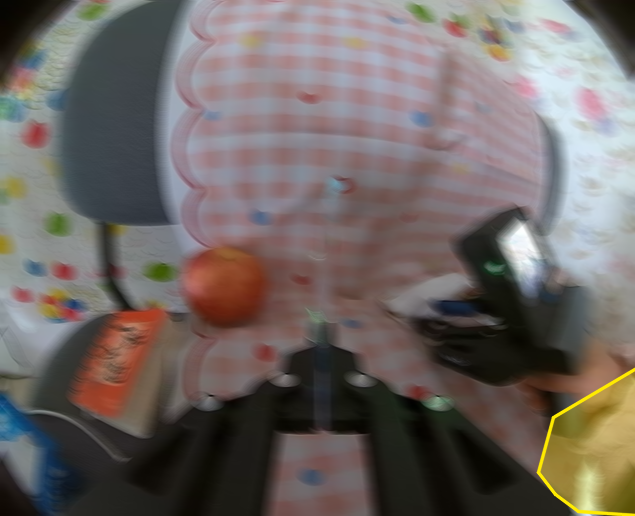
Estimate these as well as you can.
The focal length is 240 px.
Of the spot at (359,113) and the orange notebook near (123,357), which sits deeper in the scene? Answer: The spot at (359,113).
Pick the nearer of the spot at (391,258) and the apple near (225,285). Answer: The apple near (225,285).
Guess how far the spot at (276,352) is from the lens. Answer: 7.7 in.
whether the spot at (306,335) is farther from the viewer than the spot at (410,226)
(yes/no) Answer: No.
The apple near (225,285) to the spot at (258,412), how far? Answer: 5.7 in.
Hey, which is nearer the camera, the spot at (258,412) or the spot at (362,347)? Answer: The spot at (258,412).
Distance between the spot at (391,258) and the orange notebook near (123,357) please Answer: 11.2 in.
